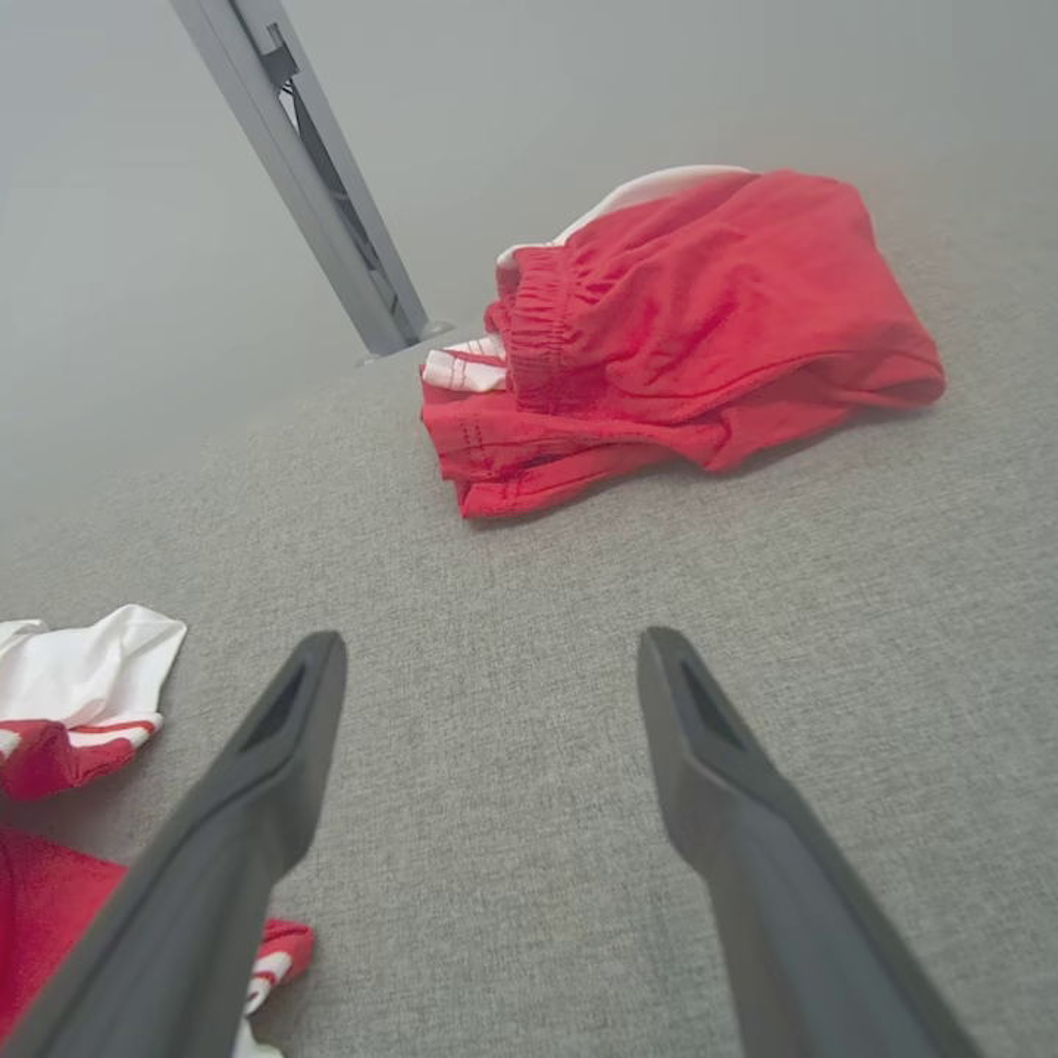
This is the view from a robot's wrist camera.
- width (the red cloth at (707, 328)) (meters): 0.151
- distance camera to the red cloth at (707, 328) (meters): 0.232
